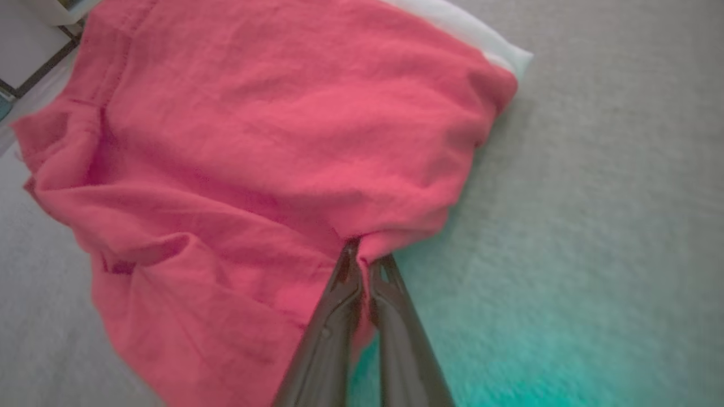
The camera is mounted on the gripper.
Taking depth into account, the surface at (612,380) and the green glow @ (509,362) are 27 mm apart.
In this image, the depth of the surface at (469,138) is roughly 94 mm.
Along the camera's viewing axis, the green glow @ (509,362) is 83 mm out.
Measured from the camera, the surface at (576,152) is 104 mm away.
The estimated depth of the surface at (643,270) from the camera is 82 mm.
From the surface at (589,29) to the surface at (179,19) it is 189 mm.
